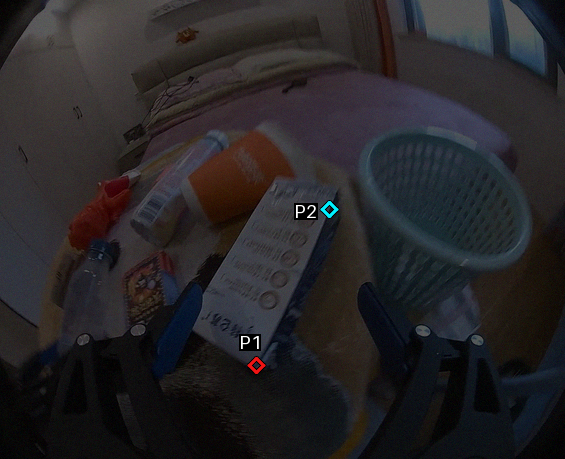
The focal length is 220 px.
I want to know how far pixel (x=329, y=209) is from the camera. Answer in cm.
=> About 14.2 cm.
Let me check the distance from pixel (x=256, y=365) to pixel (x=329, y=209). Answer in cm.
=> My estimate is 11.0 cm.
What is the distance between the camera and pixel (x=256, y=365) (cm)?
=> Estimated at 11.0 cm.
